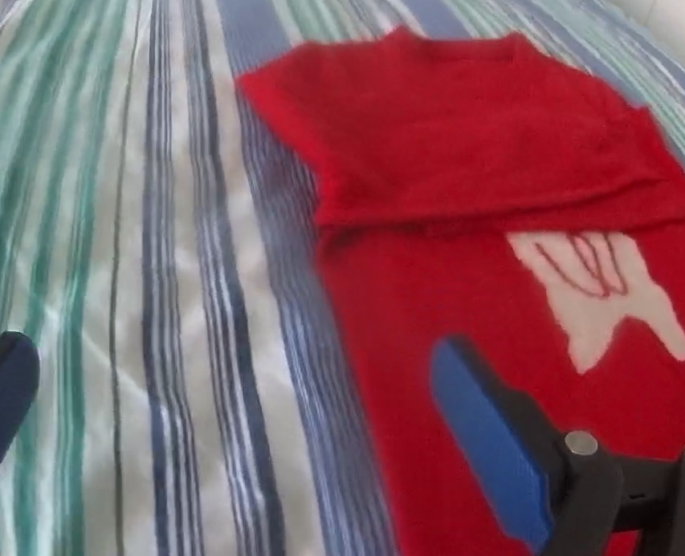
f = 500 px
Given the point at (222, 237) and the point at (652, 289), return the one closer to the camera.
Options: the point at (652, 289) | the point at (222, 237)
the point at (222, 237)

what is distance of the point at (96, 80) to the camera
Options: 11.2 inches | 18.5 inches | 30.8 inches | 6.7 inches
11.2 inches

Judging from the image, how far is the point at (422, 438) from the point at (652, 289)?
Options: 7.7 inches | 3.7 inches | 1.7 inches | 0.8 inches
7.7 inches

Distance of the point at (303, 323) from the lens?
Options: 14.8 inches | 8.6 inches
8.6 inches

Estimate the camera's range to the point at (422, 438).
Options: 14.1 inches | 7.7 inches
7.7 inches

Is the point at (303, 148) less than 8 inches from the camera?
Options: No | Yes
No

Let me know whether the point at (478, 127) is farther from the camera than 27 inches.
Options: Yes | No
No

